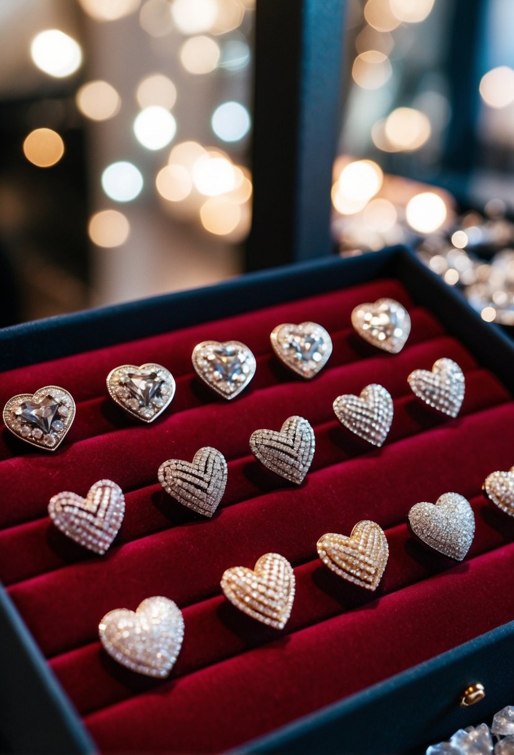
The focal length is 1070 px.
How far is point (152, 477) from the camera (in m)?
0.213
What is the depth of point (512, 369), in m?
0.234
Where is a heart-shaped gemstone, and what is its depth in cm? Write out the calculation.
Location: (144, 636)
Edges: (100, 639), (183, 634)
Apparent size = sqrt((183 - 100)^2 + (639 - 634)^2) = 83 px
True size: about 1.5 cm
Depth = focal length * true size / apparent size = 1070 * 1.5 / 83 = 19.3 cm
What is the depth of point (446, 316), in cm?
24.3
